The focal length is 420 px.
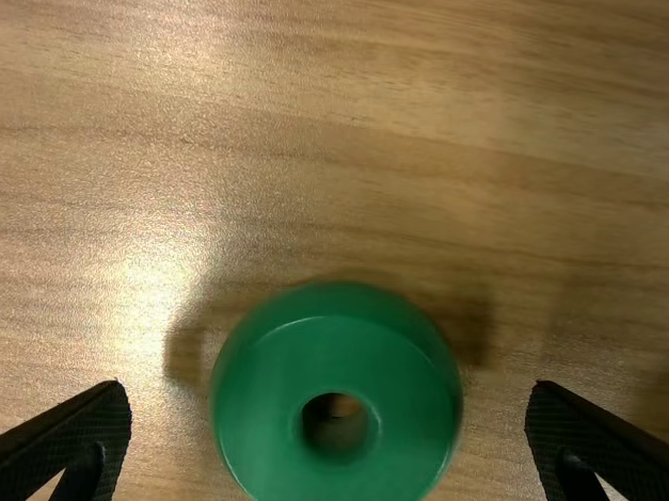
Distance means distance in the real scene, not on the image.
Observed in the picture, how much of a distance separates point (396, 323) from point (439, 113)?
48 mm

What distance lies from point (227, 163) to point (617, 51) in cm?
9.1

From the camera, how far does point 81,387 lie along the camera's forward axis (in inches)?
4.25

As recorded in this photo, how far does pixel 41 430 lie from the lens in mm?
68

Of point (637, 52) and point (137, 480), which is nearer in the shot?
point (637, 52)

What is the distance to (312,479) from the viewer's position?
8.9 cm

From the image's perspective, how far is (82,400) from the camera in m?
0.08

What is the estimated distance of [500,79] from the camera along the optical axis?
9.3 centimetres

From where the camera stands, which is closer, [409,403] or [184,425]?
[409,403]

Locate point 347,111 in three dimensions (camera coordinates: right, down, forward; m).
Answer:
(0.003, -0.032, 0.095)

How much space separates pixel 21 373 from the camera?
10.8cm

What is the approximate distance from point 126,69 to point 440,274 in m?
0.09

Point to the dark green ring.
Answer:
[281,410]

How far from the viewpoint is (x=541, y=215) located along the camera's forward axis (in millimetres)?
98

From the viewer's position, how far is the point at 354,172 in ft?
0.32

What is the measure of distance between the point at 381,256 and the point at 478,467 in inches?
2.46

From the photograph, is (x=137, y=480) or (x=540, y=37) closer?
(x=540, y=37)

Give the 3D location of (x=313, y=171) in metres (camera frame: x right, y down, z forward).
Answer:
(-0.005, -0.019, 0.097)
